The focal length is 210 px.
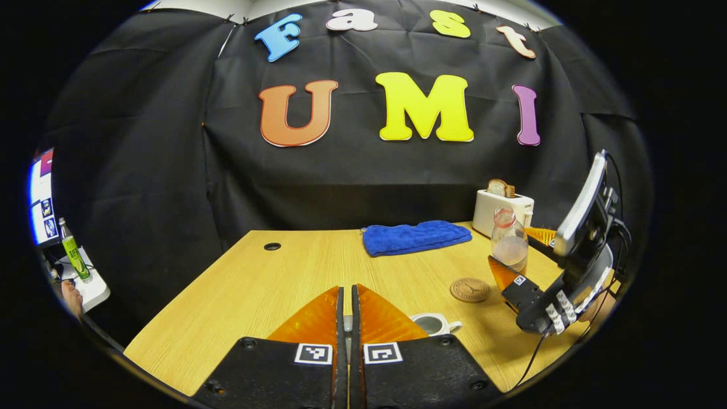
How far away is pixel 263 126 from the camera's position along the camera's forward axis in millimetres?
646

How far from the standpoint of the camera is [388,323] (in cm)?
9.2

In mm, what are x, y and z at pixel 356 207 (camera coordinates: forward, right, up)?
(698, -22, -12)

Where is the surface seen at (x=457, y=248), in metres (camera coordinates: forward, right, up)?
(0.544, 0.271, -0.143)

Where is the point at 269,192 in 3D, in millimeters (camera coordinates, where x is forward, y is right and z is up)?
(685, -332, 50)

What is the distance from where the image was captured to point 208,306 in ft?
0.852

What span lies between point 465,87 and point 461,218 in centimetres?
55.6

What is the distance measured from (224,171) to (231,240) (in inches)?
12.49

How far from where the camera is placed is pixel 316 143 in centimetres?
65.8

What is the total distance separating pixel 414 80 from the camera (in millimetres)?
596

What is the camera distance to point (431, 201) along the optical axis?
690 mm

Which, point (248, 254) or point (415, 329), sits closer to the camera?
point (415, 329)

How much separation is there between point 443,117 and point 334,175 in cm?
43.7

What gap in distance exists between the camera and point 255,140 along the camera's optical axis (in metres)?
0.651

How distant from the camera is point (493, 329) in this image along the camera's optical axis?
8.97 inches

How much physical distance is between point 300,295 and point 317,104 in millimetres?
664

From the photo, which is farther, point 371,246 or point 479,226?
point 479,226

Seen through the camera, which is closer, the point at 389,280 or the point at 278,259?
the point at 389,280

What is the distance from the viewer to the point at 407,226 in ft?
2.214

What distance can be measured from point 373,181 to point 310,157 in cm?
23.0

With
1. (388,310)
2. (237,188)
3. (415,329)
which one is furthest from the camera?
(237,188)

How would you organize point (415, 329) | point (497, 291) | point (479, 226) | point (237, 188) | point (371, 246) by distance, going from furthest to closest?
point (237, 188), point (479, 226), point (371, 246), point (497, 291), point (415, 329)

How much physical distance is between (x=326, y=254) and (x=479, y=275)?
39.2cm
